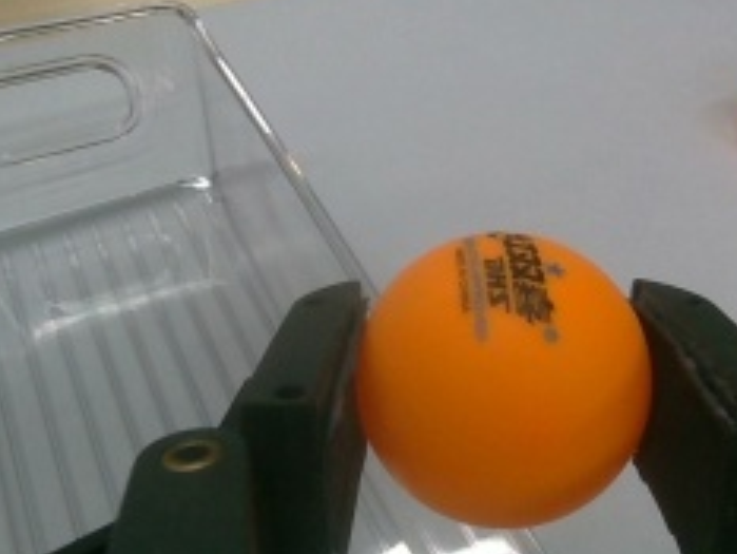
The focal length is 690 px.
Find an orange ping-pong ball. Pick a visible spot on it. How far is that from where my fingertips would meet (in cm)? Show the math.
Where the fingertips would meet: at (488, 340), depth ≈ 11.4 cm
Orange ping-pong ball: at (501, 368), depth ≈ 6.8 cm
Ahead = object depth - fingertip depth = 6.8 - 11.4 = -4.6 cm
Right of the fingertips ≈ -0.3 cm
Down from the fingertips ≈ 0.0 cm
Straight-line distance = √(ahead² + right² + down²) = √((-4.6)² + (-0.3)² + 0.0²) = 4.6 cm
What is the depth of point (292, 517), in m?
0.071
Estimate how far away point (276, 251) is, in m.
0.253
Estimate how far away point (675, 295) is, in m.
0.090
